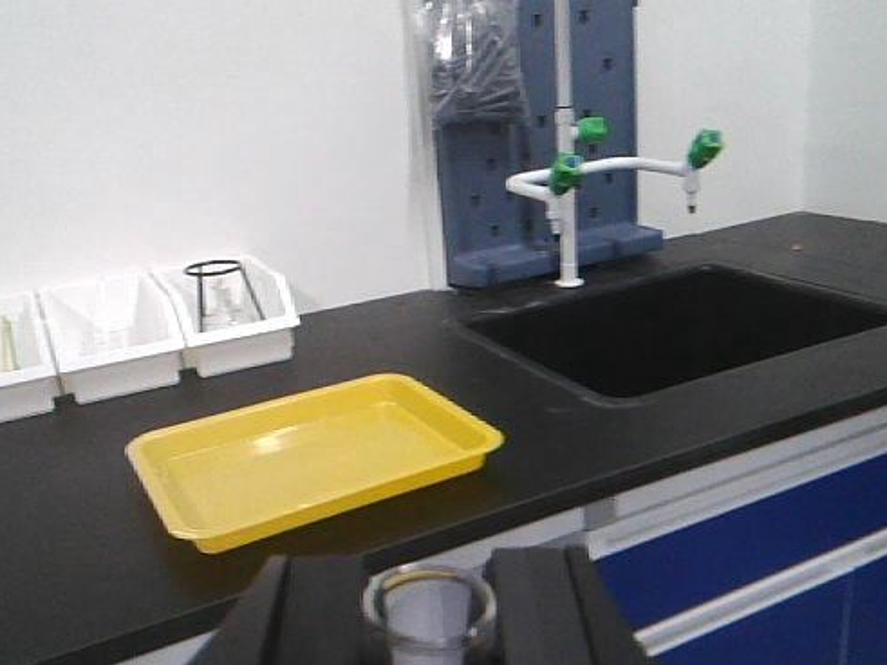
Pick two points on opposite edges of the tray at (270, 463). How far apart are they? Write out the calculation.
Real span ≈ 32.6 cm
Endpoints: (153, 501), (454, 405)
Apparent span = sqrt((454 - 153)^2 + (501 - 405)^2) = 316 px
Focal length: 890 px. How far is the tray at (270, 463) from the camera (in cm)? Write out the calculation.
Depth = focal length * real span / apparent span = 890 * 32.6 / 316 = 91.8 cm
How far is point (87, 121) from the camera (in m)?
1.243
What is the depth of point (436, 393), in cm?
100.4
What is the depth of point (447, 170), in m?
1.467
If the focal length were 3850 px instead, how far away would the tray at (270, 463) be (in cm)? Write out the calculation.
Depth = focal length * real span / apparent span = 3850 * 32.6 / 316 = 397.2 cm
